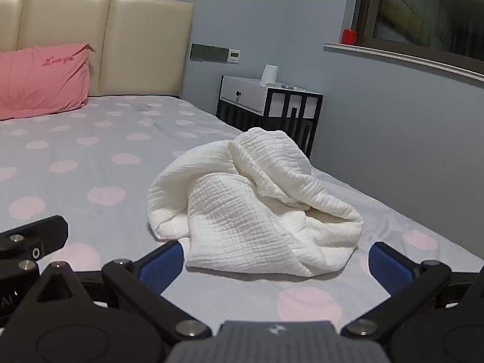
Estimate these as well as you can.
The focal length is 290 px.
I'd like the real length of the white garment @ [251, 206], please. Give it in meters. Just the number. 0.283
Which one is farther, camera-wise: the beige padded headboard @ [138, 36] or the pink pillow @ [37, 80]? beige padded headboard
